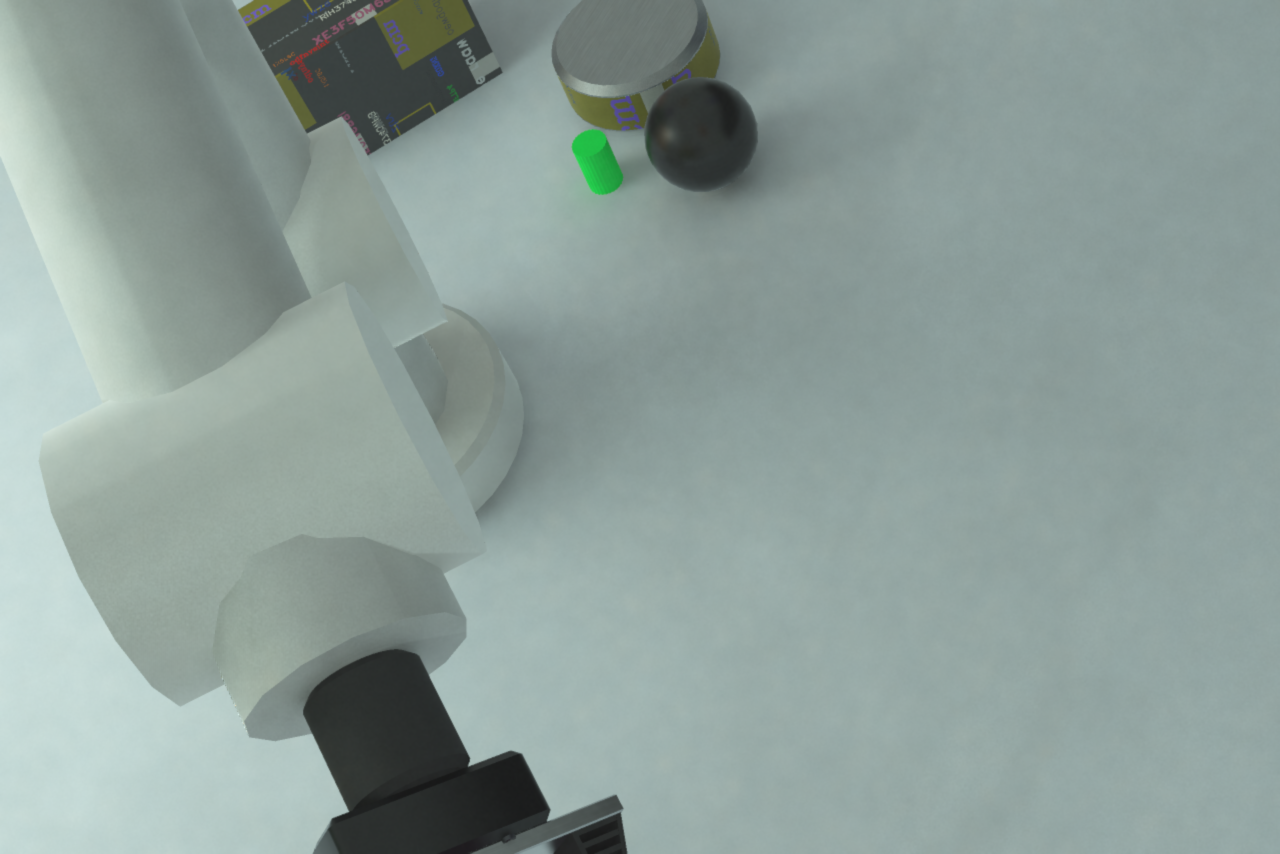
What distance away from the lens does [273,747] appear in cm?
96.2

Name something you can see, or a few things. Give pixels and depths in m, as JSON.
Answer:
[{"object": "cap", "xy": [597, 162], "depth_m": 1.077}, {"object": "ball", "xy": [701, 134], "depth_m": 1.033}]

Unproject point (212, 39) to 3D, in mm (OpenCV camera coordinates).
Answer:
(-171, -155, 851)

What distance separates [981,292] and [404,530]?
0.419 m

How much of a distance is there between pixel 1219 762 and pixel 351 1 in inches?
23.25

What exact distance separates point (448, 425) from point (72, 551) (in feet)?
1.178

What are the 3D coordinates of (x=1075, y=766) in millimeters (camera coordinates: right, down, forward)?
(173, 135, 847)

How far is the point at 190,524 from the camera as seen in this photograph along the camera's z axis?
64.4 cm

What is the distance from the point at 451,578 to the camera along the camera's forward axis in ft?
3.236

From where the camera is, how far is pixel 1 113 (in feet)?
2.297

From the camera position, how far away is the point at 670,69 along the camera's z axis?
3.565 ft

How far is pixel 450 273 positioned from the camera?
109.6 cm

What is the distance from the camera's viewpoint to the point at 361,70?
1123 mm

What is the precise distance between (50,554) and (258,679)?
0.461 m

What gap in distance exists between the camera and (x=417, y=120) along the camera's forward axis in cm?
116.3

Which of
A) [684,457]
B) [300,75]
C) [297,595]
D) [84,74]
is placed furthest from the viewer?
[300,75]

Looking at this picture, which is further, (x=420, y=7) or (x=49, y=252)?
(x=420, y=7)

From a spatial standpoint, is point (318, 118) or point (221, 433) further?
point (318, 118)
